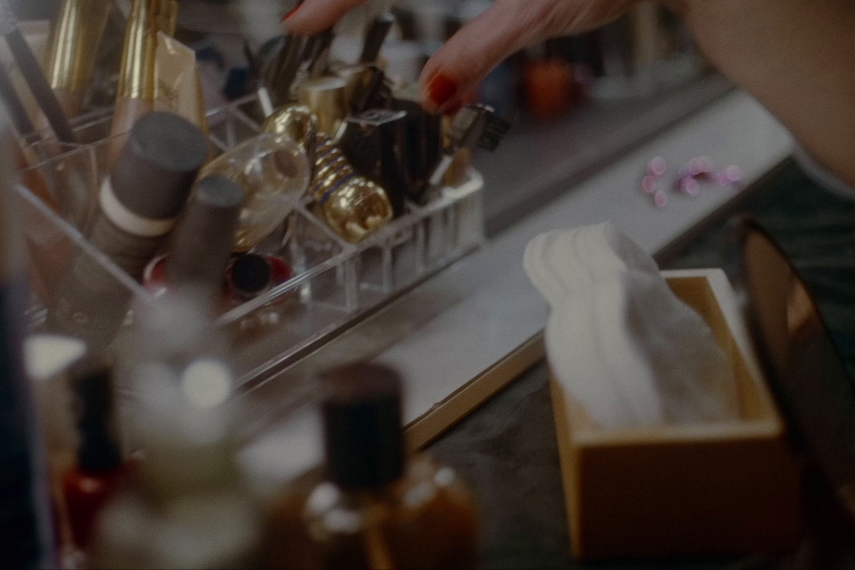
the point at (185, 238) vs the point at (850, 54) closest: the point at (185, 238)
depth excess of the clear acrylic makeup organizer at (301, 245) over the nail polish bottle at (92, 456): 18cm
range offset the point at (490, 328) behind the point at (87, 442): 21cm
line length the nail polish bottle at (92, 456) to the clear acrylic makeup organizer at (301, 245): 21cm
